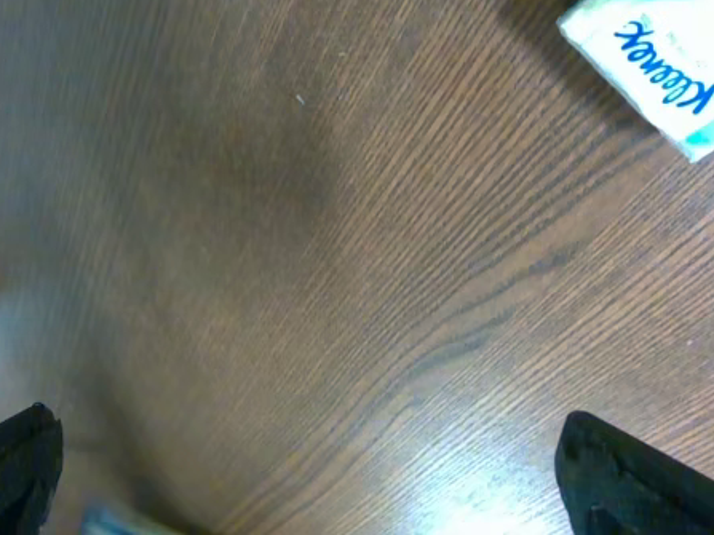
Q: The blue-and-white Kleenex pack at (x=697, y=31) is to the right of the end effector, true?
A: yep
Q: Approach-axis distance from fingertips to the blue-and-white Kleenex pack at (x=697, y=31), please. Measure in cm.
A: ~6 centimetres
